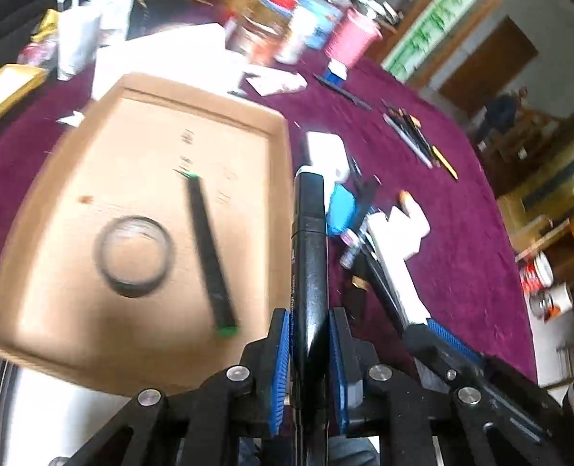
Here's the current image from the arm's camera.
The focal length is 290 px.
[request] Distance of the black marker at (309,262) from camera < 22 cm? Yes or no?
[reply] Yes.
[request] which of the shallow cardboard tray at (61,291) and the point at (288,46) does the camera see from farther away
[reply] The point at (288,46) lies farther out.
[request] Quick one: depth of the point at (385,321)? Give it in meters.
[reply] 0.282 m.
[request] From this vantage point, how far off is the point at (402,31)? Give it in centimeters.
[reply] Estimated at 107.2 cm.
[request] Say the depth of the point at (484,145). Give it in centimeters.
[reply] Somewhere near 288.6 cm.
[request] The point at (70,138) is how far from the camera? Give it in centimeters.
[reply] 18.7 cm.
